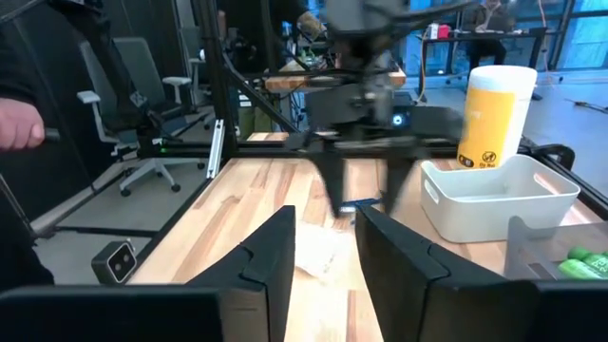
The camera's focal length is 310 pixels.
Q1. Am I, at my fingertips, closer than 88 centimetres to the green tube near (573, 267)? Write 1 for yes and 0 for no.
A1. 1

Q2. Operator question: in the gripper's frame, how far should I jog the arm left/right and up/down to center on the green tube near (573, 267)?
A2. right by 32.2 centimetres, down by 19.0 centimetres

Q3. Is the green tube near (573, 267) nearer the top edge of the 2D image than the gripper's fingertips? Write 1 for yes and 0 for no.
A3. 0

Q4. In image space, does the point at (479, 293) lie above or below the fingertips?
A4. below

